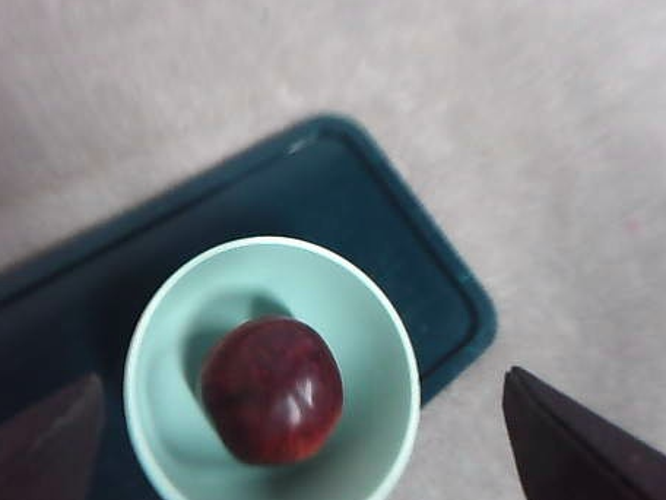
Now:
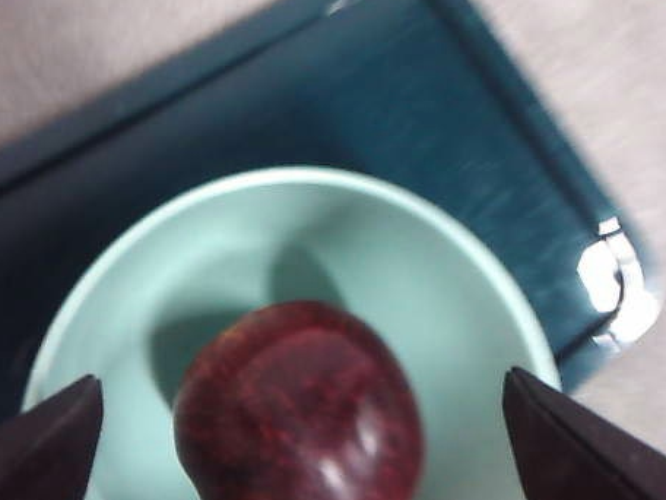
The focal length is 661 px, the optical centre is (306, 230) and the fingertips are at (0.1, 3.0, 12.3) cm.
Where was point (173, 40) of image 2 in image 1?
[192, 168]
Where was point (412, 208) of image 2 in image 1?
[335, 260]
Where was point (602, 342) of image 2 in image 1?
[462, 359]
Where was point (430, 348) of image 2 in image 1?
[348, 347]
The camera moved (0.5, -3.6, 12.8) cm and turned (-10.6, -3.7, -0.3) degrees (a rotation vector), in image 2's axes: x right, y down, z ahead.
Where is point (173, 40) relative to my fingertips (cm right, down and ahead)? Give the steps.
In image 1: (192, 168)
Lens distortion: small
Corrected for the turn = (192, 168) rotated by (10.6, 3.7, 0.3) degrees = (233, 42)
Shift in x = 233 - 173 = 60 px
Pixels from centre = 233 - 306 = -73 px
Depth = (focal length * move right - pixels from centre * move ahead) / shift = (661 * 0.5 - (-73) * 12.8) / 60 = (330.5 - (-934.4)) / 60 = 1264.9 / 60 = 21.1 cm
Right of the camera = (x - centre x) * depth / focal length = (173 - 306) * 21.1 / 661 = -4.2 cm
Down from the camera = (y - centre y) * depth / focal length = (40 - 230) * 21.1 / 661 = -6.1 cm
From the fingertips = (right, down, depth) - fingertips = (-4.2, -6.1, 21.1) - (0.1, 3.0, 12.3) = (-4.3, -9.1, 8.8) cm
If I closed now, would that point be between the fingertips? no
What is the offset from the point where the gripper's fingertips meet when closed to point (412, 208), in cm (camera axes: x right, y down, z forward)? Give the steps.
In image 1: (335, 260)
Lens distortion: small
Corrected for the turn = (335, 260) rotated by (10.6, 3.7, 0.3) degrees = (379, 137)
Shift in y = 137 - 208 = -71 px
Pixels from centre = 137 - 230 = -93 px
Depth = (focal length * move down - pixels from centre * move ahead) / shift = (661 * (-3.6) - (-93) * 12.8) / (-71) = (-2379.6 - (-1190.4)) / (-71) = -1189.2 / (-71) = 16.7 cm
Right of the camera = (x - centre x) * depth / focal length = (412 - 306) * 16.7 / 661 = 2.7 cm
Down from the camera = (y - centre y) * depth / focal length = (208 - 230) * 16.7 / 661 = -0.6 cm
From the fingertips = (right, down, depth) - fingertips = (2.7, -0.6, 16.7) - (0.1, 3.0, 12.3) = (2.6, -3.6, 4.4) cm
If I closed now, would that point be between the fingertips? no
